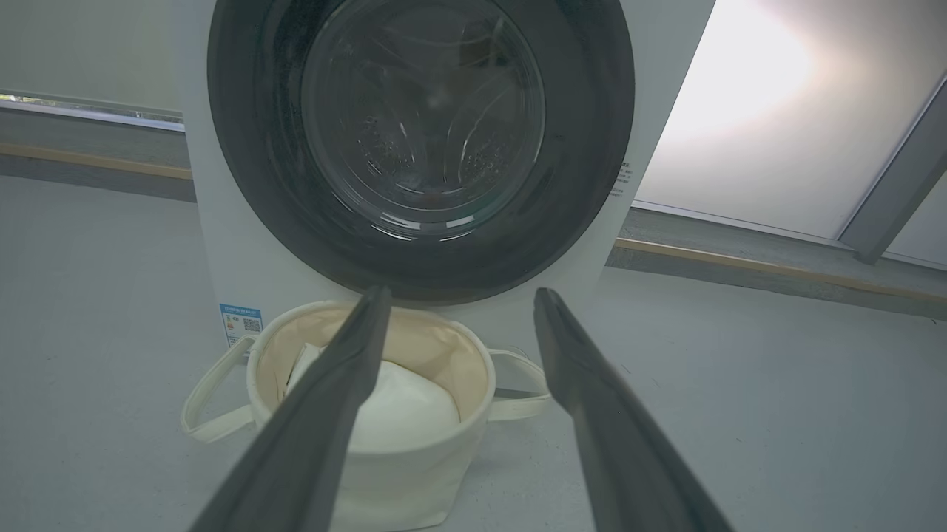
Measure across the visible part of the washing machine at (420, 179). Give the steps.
Real size ≈ 60.8 cm
Opposite edges: (194, 179), (639, 179)
Apparent size = 639 - 194 = 445 px
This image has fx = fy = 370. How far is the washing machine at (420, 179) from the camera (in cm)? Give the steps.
Depth = focal length * real size / apparent size = 370 * 60.8 / 445 = 50.6 cm
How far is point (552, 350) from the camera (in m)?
0.086
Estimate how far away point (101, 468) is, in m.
0.496
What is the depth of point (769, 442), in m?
0.756
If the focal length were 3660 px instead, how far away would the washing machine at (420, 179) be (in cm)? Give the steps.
Depth = focal length * real size / apparent size = 3660 * 60.8 / 445 = 500.1 cm
